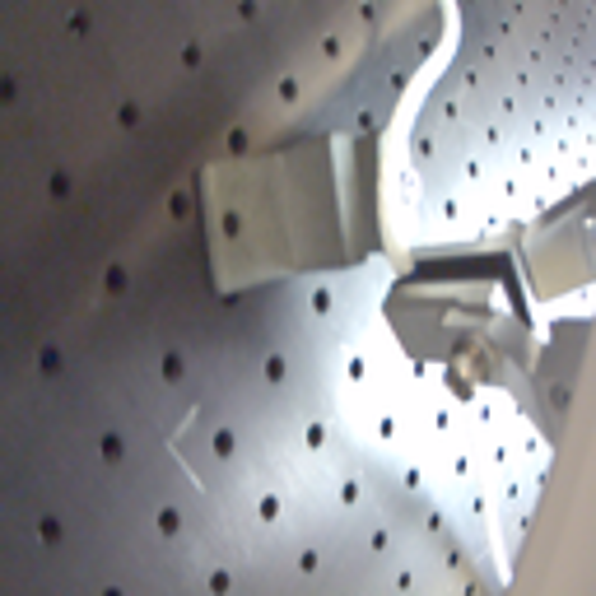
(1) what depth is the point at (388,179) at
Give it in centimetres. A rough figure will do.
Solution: I'd say 14 cm.
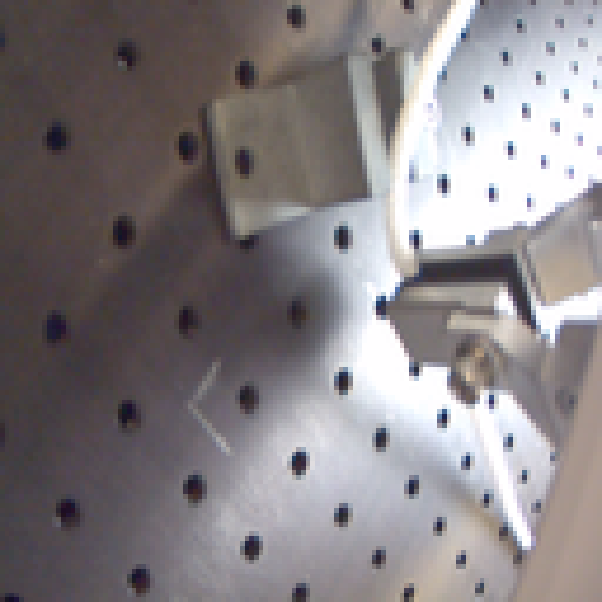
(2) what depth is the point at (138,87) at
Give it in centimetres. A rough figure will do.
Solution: I'd say 12 cm.
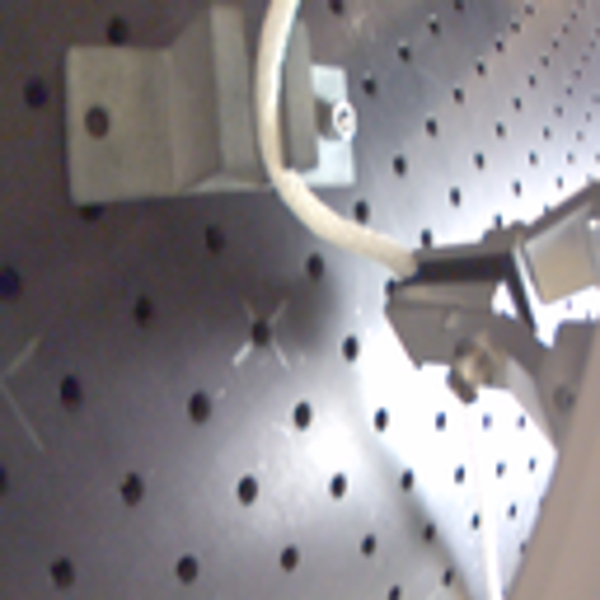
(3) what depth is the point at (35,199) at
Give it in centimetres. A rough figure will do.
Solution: I'd say 10 cm.
